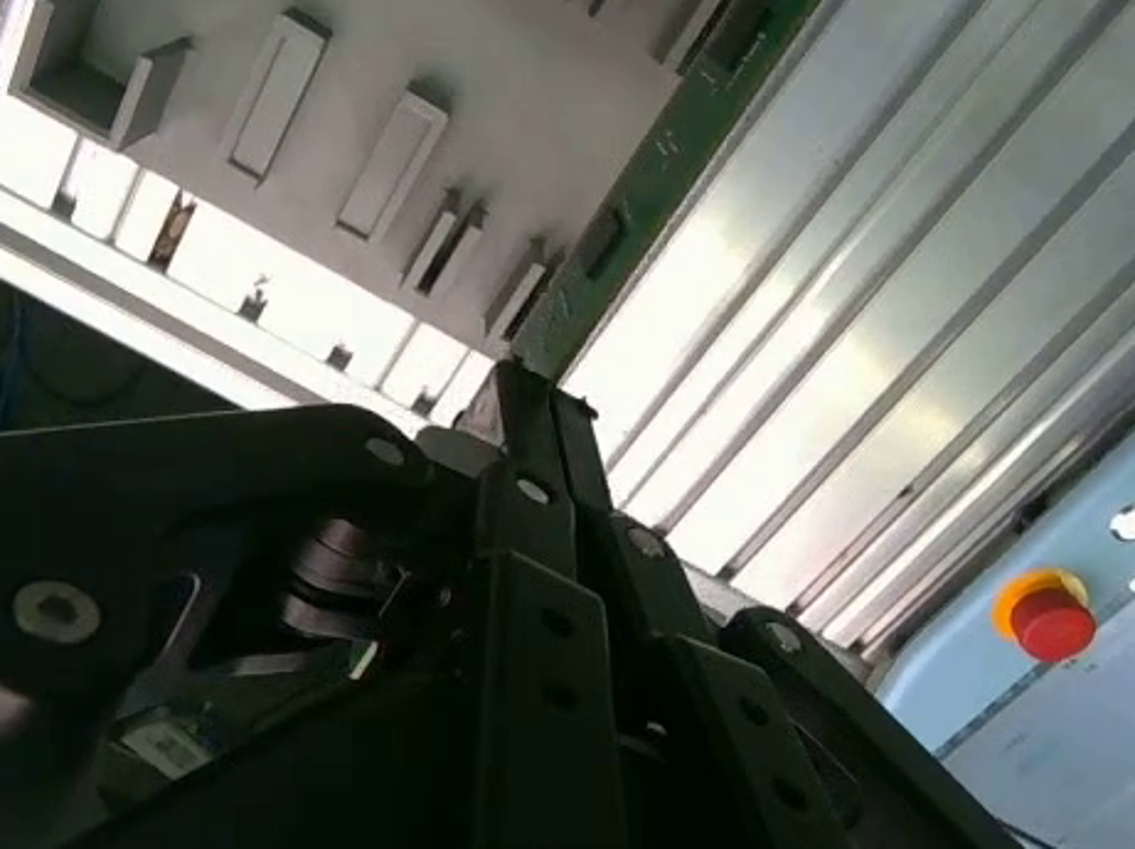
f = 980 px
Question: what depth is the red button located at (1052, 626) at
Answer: 15.2 in, roughly.

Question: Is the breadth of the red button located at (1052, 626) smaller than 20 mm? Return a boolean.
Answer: False

